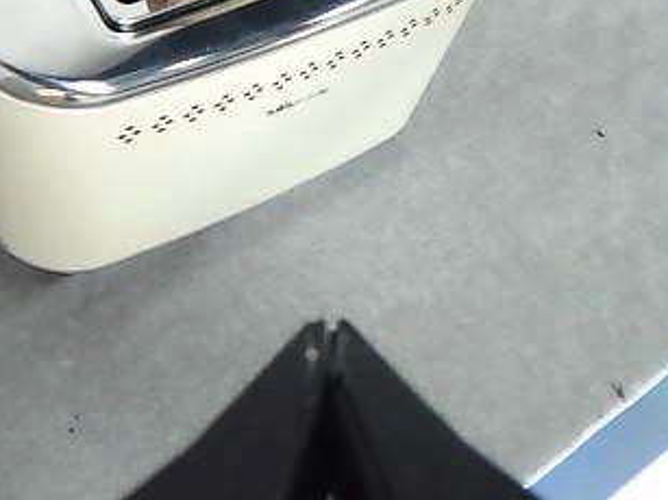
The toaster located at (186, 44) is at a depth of 34.6 cm.
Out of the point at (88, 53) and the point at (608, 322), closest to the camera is the point at (88, 53).
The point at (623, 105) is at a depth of 61.6 cm.
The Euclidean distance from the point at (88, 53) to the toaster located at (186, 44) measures 3.4 cm.
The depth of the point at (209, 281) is 50.9 cm.
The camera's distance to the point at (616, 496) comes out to 51.9 cm.
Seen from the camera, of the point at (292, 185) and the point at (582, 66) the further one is the point at (582, 66).
